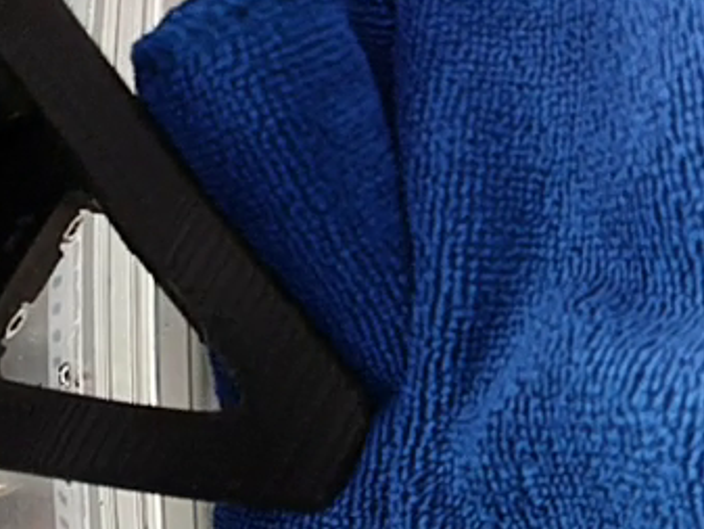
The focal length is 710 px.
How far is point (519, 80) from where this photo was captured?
7.6cm

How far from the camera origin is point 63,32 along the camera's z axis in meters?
0.071

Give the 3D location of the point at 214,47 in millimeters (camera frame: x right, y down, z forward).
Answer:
(-16, -25, 79)

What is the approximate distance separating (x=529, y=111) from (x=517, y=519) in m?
0.043

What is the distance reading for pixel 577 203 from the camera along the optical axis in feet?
0.227

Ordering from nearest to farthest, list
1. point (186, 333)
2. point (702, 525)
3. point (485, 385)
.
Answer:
point (702, 525) → point (485, 385) → point (186, 333)

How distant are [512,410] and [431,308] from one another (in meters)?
0.016

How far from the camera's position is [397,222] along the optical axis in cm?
8.5

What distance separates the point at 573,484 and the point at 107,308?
18.4 cm

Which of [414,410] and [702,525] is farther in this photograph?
[414,410]

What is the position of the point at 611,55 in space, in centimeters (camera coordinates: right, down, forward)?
(2.6, -2.1, 6.5)

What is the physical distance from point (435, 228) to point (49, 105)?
0.045m

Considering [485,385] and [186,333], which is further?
[186,333]

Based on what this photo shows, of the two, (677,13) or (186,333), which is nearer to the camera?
(677,13)

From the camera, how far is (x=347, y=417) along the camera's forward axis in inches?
3.25

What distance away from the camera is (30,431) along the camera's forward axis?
70 millimetres

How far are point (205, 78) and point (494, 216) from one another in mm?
36

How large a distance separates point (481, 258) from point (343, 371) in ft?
0.068

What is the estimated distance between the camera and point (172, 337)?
0.187m

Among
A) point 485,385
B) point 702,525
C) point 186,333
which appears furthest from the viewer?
point 186,333

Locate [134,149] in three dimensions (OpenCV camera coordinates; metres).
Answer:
(-0.024, -0.013, 0.075)

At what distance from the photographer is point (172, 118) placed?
8.2cm

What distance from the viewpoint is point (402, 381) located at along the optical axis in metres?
0.083
